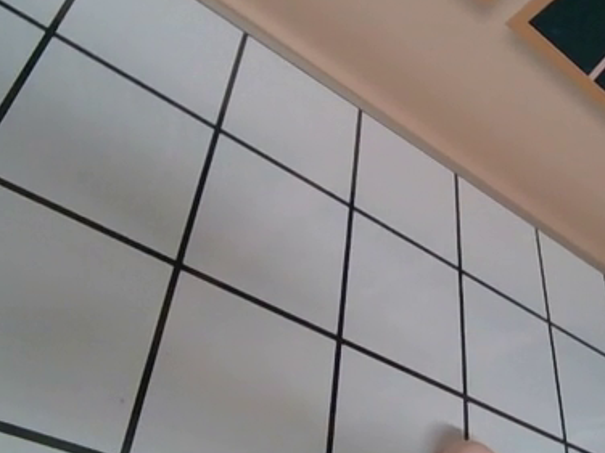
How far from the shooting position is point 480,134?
0.53m

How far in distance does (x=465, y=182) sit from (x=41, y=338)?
1.192 feet

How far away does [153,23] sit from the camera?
393mm

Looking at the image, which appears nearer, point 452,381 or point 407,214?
point 452,381

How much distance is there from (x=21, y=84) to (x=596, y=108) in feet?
1.35

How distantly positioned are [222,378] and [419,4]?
0.30m

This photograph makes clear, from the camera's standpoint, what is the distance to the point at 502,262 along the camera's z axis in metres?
0.49

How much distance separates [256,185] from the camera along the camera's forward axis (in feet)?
1.23

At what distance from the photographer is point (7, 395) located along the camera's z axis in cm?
23.9

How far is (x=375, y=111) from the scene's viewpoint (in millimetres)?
493

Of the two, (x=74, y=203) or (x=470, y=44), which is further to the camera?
(x=470, y=44)

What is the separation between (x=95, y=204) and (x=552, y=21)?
0.34 metres

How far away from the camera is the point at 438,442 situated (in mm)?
355

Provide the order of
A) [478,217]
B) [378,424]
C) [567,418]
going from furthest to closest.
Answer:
[478,217] → [567,418] → [378,424]

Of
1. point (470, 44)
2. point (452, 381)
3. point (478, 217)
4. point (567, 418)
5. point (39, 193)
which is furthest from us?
point (478, 217)

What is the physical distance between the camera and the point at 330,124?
448 millimetres

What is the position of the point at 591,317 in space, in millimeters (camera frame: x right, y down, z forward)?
(250, 78, 534)

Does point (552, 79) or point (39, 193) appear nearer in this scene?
point (39, 193)

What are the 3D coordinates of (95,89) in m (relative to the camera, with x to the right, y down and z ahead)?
(-0.107, -0.071, 0.341)

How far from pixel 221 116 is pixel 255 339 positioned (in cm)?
14.2

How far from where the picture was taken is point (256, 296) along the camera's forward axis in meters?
0.33

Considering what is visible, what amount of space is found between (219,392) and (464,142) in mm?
332

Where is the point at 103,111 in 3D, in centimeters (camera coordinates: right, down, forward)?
(-10.2, -5.9, 33.6)
